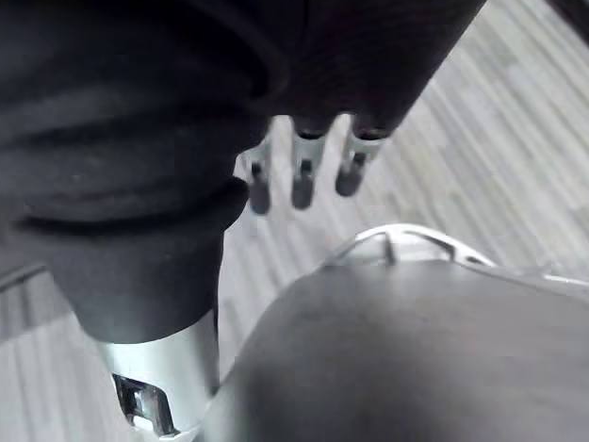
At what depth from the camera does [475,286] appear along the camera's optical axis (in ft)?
0.581

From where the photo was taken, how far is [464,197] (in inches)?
23.88

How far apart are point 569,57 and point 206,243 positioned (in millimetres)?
937

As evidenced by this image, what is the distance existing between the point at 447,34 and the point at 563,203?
69.2 cm

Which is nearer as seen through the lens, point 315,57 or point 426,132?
point 315,57

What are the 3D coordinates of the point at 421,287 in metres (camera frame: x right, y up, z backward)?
(0.082, -0.043, -0.185)

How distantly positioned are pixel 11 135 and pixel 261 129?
0.147 feet

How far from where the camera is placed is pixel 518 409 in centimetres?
8.8

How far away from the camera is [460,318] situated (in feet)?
0.468

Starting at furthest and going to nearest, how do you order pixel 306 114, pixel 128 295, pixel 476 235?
pixel 476 235
pixel 306 114
pixel 128 295

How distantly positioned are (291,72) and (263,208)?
0.362ft

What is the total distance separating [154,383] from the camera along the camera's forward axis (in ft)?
0.235

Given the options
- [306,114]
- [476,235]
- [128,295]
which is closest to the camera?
[128,295]

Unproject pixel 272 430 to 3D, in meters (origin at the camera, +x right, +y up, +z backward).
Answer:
(-0.006, -0.059, -0.078)

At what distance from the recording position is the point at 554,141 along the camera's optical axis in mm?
605

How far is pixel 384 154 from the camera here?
66.5 centimetres

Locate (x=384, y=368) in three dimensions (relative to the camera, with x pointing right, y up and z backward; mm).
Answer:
(33, -55, -105)

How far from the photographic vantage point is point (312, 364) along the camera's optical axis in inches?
4.20

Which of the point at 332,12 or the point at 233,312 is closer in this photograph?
the point at 332,12

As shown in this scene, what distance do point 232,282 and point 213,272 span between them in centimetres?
60.3

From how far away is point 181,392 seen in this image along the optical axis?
84mm

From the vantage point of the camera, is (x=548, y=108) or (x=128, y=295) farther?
(x=548, y=108)

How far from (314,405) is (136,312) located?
2.37 inches
